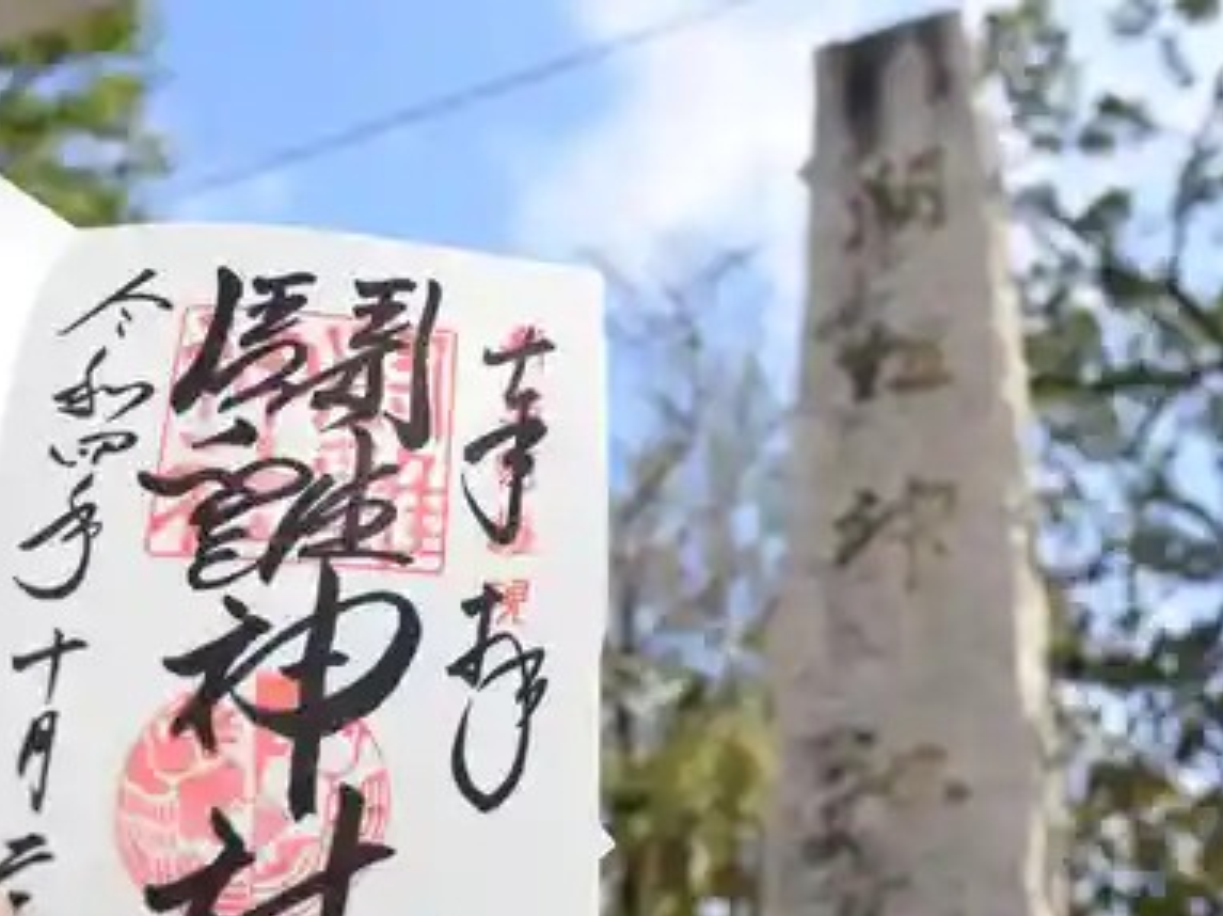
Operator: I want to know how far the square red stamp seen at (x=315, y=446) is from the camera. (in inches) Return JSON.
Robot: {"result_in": 19.8}
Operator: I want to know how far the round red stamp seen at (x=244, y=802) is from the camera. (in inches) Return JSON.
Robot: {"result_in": 18.4}
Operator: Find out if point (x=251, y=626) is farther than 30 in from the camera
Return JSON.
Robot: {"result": false}
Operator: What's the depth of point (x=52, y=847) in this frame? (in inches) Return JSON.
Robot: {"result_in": 18.0}
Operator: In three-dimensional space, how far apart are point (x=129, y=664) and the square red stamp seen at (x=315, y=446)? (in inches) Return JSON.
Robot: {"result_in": 2.3}
